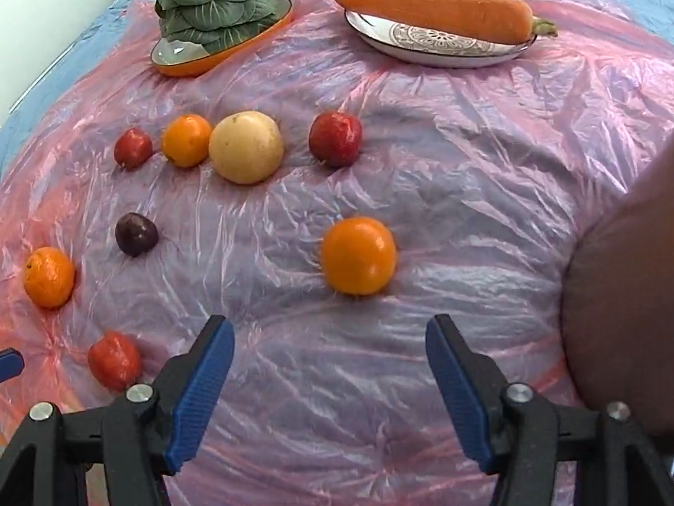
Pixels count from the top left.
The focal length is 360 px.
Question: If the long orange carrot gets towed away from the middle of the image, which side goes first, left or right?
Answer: right

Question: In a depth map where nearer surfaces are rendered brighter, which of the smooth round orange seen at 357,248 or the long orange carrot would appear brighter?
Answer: the smooth round orange

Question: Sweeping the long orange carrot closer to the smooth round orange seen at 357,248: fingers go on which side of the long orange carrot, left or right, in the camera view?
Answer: right

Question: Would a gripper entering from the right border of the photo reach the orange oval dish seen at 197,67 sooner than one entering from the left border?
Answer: no

